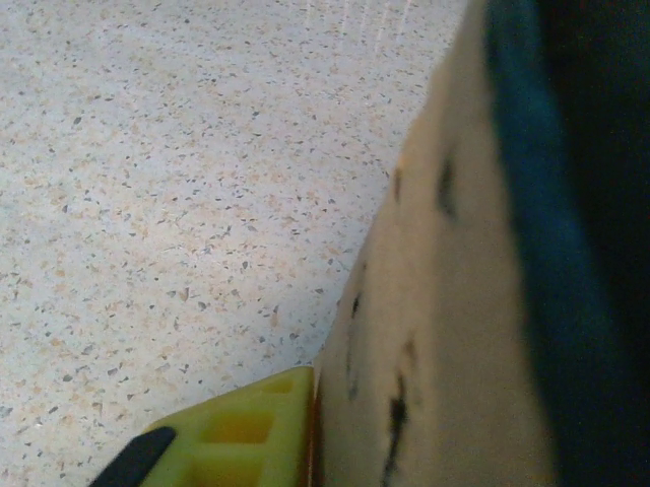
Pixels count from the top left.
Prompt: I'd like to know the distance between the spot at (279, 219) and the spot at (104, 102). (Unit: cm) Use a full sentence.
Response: The estimated distance from the spot at (104, 102) to the spot at (279, 219) is 12.4cm.

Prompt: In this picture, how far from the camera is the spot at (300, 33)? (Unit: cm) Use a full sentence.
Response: The spot at (300, 33) appears at a camera distance of 26.8cm.

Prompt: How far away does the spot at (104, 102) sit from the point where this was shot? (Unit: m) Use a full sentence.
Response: From the viewpoint of this photo, the spot at (104, 102) is 0.219m away.

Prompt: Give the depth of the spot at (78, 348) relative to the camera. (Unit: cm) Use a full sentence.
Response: The spot at (78, 348) has a depth from the camera of 15.6cm.

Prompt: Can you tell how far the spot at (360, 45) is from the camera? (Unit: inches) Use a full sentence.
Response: Seen from the camera, the spot at (360, 45) lies at a depth of 10.6in.

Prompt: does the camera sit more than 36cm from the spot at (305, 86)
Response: no

